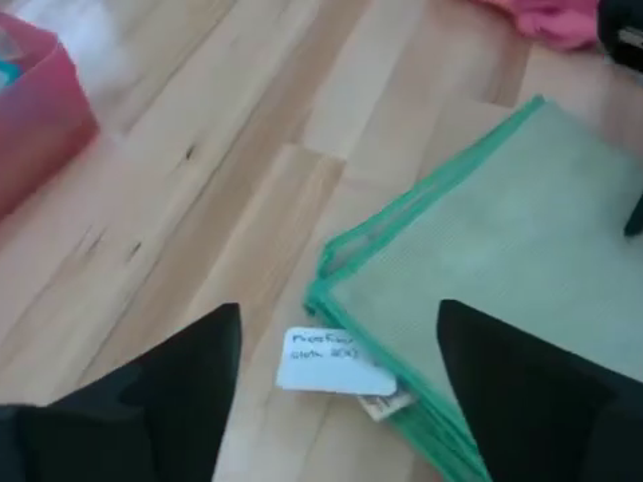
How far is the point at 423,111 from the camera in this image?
0.298m

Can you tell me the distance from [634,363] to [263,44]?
0.318 meters

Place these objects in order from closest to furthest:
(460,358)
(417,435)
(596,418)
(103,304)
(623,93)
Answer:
1. (596,418)
2. (460,358)
3. (417,435)
4. (103,304)
5. (623,93)

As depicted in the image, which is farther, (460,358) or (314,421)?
(314,421)

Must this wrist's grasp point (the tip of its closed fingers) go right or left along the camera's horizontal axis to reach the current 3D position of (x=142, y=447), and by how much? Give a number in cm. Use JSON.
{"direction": "left", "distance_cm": 2.7}

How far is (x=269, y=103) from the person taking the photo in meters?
0.309

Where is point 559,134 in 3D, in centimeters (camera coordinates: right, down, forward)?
(14.7, -6.6, 27.7)

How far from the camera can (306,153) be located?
284 mm

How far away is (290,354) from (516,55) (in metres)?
0.273

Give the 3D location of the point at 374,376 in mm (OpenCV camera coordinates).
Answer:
(23, 60, 191)

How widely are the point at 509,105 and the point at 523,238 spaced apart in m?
0.107

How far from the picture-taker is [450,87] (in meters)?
0.308

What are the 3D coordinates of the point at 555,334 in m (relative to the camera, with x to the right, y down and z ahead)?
(0.113, 0.045, 0.216)

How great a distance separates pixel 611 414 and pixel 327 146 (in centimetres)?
24.6

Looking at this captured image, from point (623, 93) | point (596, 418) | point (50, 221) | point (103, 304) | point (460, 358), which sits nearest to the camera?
point (596, 418)

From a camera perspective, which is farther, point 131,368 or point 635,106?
point 635,106

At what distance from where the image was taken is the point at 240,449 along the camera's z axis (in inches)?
7.64

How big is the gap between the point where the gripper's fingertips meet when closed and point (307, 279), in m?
0.128

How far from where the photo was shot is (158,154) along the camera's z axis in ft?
0.949

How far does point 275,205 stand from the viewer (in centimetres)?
26.3

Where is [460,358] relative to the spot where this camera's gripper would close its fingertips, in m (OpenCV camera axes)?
(0.026, 0.005, -0.015)

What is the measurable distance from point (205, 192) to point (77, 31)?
0.756ft

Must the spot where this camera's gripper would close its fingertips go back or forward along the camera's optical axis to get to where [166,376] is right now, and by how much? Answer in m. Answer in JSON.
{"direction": "back", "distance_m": 0.044}

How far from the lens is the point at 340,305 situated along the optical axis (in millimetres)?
213

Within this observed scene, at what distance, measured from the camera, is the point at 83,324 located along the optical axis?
228mm

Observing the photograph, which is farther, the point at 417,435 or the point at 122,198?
the point at 122,198

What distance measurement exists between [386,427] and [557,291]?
113mm
